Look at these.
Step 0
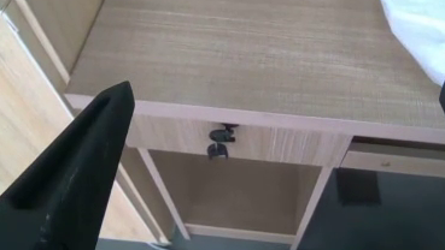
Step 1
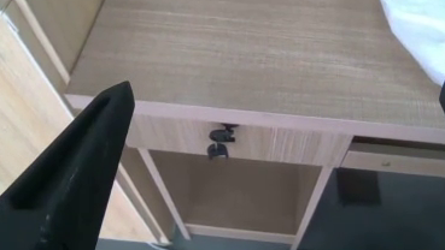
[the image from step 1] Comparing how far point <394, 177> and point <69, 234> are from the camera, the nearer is point <69, 234>.
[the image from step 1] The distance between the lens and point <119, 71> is 0.437 meters.
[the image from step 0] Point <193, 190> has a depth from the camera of 0.986 meters.
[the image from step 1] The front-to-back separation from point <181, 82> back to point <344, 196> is 0.659 meters.
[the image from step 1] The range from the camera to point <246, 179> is 1.001 meters.
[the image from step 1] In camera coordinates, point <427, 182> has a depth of 1.104 meters.
